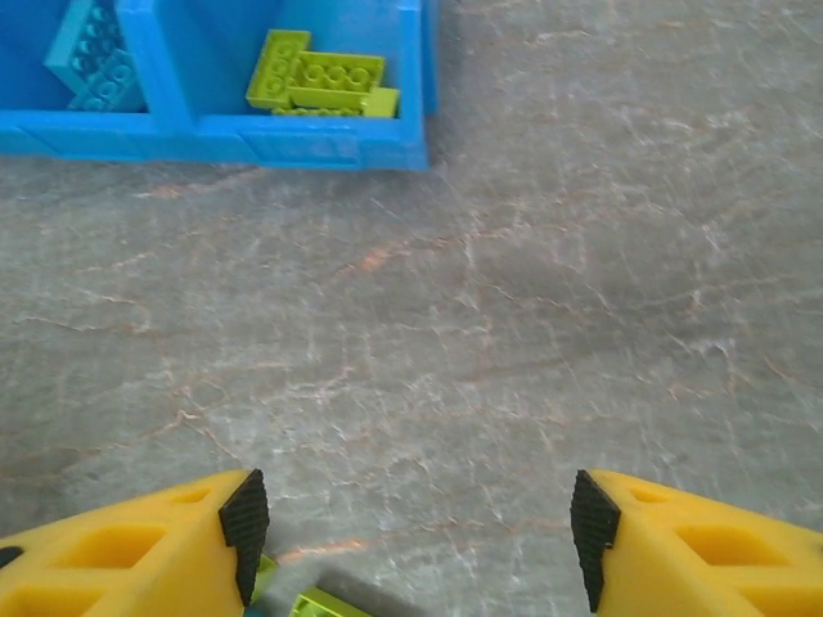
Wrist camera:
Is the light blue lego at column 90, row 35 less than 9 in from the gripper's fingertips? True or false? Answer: False.
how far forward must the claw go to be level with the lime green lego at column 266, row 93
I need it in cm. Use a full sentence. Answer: In the gripper's forward direction, the gap from the tips to the lime green lego at column 266, row 93 measures 31.7 cm.
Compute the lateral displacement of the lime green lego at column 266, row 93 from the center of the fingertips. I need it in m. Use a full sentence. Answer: I need to move sideways to line up with the lime green lego at column 266, row 93, and the move is 0.107 m left.
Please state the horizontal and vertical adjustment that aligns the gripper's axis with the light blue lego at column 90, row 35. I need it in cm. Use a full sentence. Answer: The in-plane displacement from the gripper axis to the light blue lego at column 90, row 35 amounts to 24.8 cm left and 9.1 cm up.
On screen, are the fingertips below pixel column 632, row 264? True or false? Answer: True.
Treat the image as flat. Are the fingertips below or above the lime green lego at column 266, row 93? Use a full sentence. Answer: The fingertips appear below the lime green lego at column 266, row 93 in the image.
